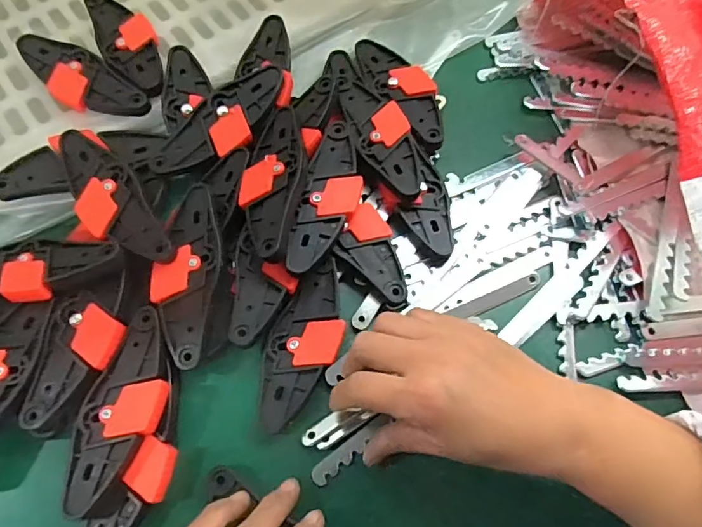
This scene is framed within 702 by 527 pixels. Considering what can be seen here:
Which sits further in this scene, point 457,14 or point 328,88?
point 457,14

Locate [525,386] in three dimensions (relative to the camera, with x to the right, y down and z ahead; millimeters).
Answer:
(94, 66, 268)

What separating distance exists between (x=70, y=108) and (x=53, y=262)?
5.34 inches

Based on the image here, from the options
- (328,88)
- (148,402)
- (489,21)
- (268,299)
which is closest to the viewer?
(148,402)

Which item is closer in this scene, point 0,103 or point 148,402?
point 148,402

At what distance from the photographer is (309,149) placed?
0.374m

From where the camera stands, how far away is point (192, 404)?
33.7 cm

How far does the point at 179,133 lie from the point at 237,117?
45mm

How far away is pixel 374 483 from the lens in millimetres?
324

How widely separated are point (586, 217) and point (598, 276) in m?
0.047

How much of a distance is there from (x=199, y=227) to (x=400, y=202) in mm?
148

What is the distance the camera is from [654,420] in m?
0.260

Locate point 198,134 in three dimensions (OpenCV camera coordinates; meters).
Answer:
(-0.117, -0.099, 0.382)

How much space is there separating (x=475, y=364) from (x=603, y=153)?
244 mm

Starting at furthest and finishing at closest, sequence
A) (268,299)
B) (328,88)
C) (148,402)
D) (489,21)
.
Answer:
(489,21) → (328,88) → (268,299) → (148,402)

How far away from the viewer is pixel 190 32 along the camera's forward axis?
1.428ft

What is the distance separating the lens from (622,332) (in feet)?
1.193

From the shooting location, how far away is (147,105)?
397 mm

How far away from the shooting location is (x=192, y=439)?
327mm

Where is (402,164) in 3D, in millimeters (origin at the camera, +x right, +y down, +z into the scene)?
(39, -75, 377)

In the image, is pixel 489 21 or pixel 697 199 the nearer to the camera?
pixel 697 199

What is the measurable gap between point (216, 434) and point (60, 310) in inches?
5.26

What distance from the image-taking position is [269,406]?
0.328 meters
